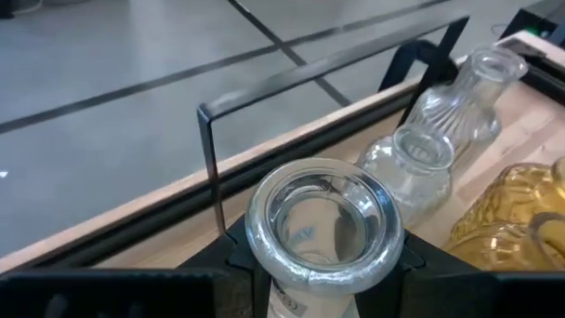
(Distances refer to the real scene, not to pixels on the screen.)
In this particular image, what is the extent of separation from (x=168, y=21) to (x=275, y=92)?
7.536 ft

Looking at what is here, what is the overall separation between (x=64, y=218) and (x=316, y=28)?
198.0cm

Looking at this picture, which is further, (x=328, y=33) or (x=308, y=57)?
(x=328, y=33)

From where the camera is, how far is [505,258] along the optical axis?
0.134m

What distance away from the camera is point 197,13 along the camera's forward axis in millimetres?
2204

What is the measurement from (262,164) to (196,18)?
2197mm

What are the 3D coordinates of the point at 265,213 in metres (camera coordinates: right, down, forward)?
(-0.004, 0.013, 0.075)

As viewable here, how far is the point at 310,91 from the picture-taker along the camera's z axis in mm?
1788

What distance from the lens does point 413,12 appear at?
2.633 metres

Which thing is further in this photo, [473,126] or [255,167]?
[255,167]

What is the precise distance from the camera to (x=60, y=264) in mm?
239

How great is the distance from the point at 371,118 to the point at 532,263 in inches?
10.68

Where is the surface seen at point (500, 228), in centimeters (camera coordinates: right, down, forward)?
(10.5, 3.3, 14.3)

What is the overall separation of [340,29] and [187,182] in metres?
2.307

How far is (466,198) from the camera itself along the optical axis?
1.084 ft

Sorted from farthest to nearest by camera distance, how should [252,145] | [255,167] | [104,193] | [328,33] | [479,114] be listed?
[328,33] → [252,145] → [104,193] → [255,167] → [479,114]

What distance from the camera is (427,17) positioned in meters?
2.618

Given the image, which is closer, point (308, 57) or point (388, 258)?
point (388, 258)

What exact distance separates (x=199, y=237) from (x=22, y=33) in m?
2.310

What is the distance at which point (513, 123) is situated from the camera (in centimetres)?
42.1

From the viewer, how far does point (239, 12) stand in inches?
90.00

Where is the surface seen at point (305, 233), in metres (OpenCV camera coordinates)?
(0.006, 0.020, 0.081)

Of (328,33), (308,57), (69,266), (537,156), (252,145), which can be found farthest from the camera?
(328,33)
